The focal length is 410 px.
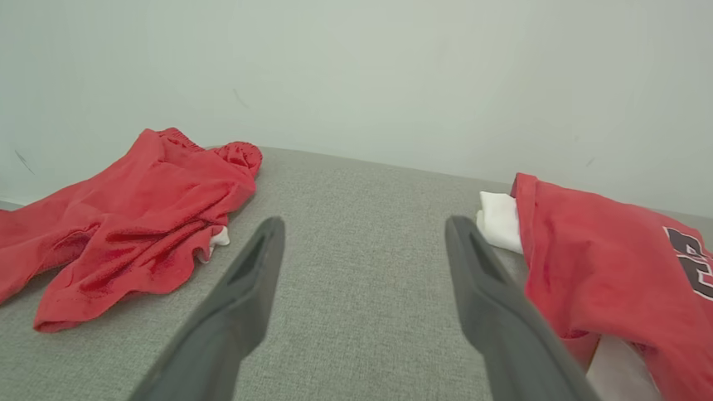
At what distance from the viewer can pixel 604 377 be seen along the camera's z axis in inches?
8.92

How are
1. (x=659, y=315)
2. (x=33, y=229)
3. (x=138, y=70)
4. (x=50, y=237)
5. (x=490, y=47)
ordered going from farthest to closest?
(x=138, y=70), (x=490, y=47), (x=33, y=229), (x=50, y=237), (x=659, y=315)

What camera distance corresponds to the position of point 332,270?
291 mm

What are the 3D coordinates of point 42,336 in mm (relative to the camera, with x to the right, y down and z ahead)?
(-187, 81, 227)

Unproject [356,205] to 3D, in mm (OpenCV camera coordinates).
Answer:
(0, 5, 381)

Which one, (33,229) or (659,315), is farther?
(33,229)

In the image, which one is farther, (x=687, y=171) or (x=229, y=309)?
(x=687, y=171)

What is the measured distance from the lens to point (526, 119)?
60.7cm

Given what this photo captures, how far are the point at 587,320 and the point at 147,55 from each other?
2.302ft

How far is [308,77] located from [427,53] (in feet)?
0.602

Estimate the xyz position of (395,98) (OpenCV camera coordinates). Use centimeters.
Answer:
(6.2, -15.8, 62.1)

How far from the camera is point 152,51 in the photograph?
641mm

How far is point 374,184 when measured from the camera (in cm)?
42.9

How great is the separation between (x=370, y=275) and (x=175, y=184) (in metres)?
0.179

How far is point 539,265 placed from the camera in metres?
0.286

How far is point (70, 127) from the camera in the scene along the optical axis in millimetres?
710

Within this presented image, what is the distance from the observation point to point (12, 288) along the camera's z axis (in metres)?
0.249

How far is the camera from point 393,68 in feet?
1.986

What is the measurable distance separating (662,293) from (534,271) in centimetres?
7.7

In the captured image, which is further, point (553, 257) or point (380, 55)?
point (380, 55)

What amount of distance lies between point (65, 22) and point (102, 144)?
203mm

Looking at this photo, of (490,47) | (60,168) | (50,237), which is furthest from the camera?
(60,168)

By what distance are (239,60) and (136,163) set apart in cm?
32.5
